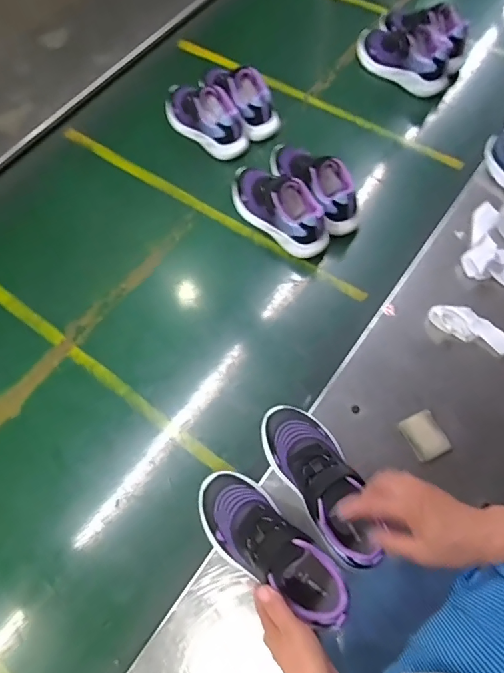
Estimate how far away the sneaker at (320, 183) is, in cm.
75.1
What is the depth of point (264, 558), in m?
0.463
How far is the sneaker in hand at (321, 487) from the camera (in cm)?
52.6
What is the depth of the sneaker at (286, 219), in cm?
75.3
